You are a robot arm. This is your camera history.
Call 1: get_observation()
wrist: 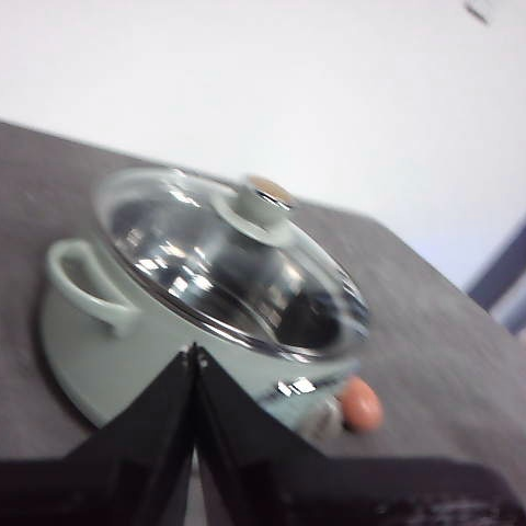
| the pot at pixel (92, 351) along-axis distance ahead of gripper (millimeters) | 169 |
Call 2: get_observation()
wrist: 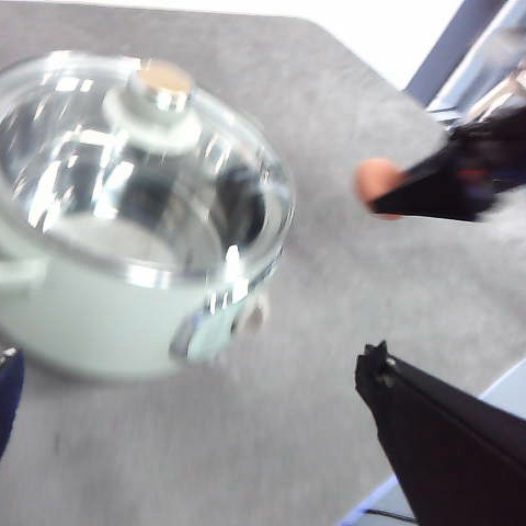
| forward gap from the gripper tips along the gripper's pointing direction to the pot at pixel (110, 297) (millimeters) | 156 |
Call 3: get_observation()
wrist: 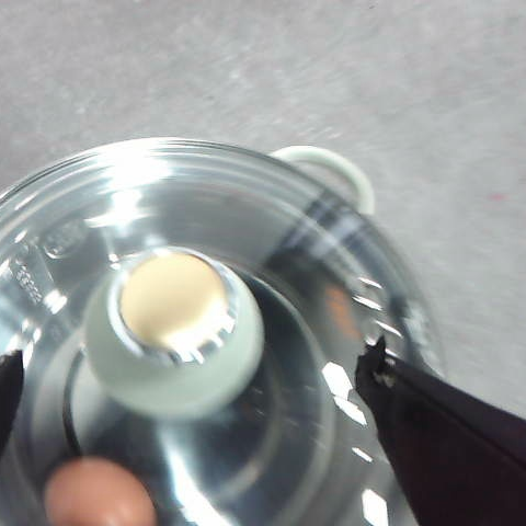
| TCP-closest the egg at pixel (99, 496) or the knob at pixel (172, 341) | knob |
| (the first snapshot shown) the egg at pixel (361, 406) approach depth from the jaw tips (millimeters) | 295 |
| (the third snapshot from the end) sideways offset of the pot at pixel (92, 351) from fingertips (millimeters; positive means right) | -66 |
